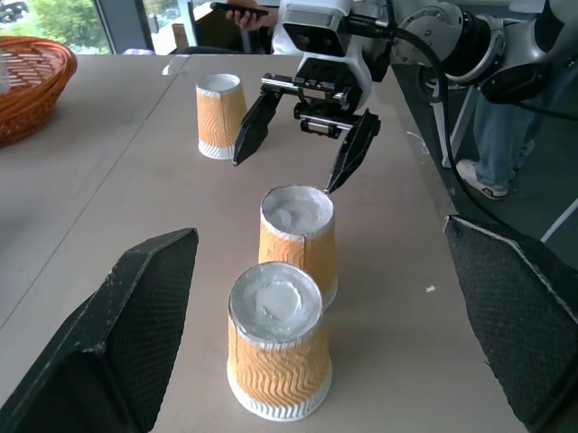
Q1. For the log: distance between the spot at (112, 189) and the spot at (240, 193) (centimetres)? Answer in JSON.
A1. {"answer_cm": 14.5}

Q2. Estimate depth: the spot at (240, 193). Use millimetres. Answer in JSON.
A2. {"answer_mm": 382}

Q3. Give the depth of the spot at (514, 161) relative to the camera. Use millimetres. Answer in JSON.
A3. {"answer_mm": 1464}

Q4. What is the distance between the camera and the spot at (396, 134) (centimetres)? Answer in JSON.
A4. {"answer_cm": 46.4}

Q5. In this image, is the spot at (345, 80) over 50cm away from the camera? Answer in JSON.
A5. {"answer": false}

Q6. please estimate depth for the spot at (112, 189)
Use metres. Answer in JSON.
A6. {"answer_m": 0.392}

